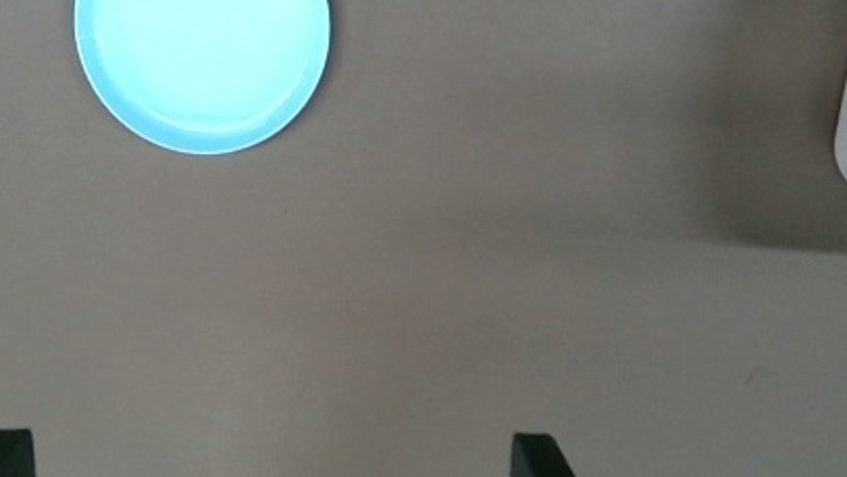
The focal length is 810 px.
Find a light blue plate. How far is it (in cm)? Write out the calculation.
Location: (202, 9)
Endpoints: (75, 23), (329, 23)
Span in the image = 329 - 75 = 254 px
True span: about 18.4 cm
Depth = focal length * true span / span in the image = 810 * 18.4 / 254 = 58.7 cm
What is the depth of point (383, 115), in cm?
60.5
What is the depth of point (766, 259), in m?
0.615
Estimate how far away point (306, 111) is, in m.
0.607
